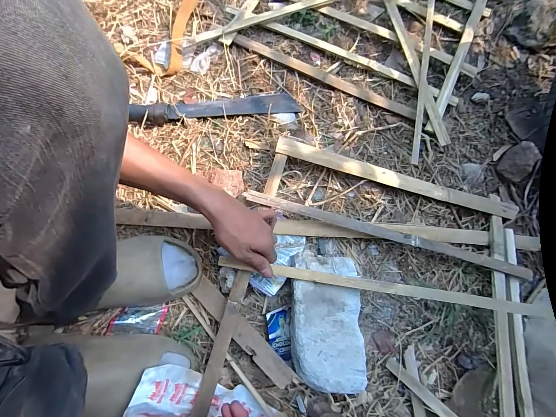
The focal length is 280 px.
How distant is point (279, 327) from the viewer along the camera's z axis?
0.473 meters

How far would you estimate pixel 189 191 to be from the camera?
0.366m

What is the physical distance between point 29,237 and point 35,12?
137mm

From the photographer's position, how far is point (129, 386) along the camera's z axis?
0.399m

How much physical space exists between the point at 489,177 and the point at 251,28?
574mm

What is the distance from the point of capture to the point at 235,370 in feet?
1.469

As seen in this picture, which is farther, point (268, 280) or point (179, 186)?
point (268, 280)

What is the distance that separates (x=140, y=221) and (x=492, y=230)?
629 millimetres

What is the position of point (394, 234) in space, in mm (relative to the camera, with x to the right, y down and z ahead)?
(198, 44, 481)

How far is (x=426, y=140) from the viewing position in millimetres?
550

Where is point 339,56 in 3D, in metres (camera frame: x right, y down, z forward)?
(0.127, -0.317, 0.589)

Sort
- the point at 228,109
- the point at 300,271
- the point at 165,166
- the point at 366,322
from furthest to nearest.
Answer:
1. the point at 228,109
2. the point at 366,322
3. the point at 300,271
4. the point at 165,166

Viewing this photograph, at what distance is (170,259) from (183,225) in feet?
0.197

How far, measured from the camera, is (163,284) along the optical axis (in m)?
0.439

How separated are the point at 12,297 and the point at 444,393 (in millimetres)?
637

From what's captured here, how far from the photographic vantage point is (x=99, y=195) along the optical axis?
0.646 feet

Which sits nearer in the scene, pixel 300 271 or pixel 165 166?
pixel 165 166

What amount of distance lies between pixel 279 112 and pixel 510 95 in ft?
1.648

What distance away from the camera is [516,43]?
0.619 m

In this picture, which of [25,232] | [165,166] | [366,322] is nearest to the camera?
[25,232]

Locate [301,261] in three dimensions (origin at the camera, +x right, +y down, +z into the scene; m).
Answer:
(0.037, 0.085, 0.451)

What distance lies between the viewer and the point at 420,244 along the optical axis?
1.575 feet
